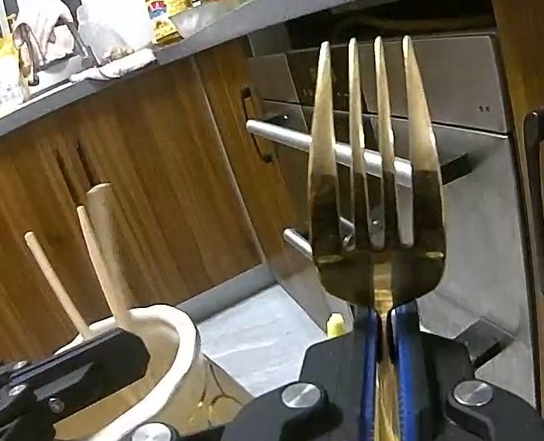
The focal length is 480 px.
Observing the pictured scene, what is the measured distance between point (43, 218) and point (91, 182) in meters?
0.171

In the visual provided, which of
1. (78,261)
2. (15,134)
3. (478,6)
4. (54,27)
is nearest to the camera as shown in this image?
(478,6)

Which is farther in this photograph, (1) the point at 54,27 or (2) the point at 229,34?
(1) the point at 54,27

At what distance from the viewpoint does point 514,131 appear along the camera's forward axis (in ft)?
1.004

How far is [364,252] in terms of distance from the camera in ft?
0.339

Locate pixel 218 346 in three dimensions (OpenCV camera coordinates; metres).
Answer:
(-0.161, 0.357, 1.334)

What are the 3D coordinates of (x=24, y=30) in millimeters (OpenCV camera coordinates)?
(-841, -579, 1318)

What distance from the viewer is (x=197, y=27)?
1332 millimetres

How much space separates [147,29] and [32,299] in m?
0.971

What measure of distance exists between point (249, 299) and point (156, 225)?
38.2 centimetres

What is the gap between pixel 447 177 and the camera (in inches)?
14.28

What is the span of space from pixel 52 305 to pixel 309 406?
4.493ft

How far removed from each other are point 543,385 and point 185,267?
44.07 inches

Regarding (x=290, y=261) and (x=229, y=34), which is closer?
(x=229, y=34)

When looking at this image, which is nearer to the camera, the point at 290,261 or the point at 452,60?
the point at 452,60

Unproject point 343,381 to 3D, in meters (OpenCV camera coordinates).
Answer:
(0.013, 0.031, 0.087)

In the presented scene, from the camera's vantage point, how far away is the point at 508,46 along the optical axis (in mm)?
270

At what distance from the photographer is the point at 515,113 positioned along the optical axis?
291 millimetres

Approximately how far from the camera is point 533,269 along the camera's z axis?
352mm

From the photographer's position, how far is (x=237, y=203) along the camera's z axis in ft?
4.581

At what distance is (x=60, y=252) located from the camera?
1.241m

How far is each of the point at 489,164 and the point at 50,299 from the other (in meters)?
1.258

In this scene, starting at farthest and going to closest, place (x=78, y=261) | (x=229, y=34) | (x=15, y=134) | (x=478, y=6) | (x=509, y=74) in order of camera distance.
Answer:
1. (x=78, y=261)
2. (x=15, y=134)
3. (x=229, y=34)
4. (x=478, y=6)
5. (x=509, y=74)
